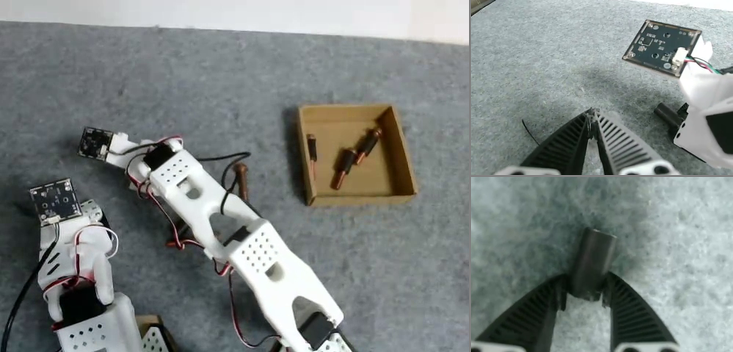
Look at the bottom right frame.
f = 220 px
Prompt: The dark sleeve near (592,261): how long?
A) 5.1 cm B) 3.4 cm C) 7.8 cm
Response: B

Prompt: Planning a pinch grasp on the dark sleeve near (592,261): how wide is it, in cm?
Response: 1.6 cm

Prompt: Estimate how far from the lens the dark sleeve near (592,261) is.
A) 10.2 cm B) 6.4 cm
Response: A

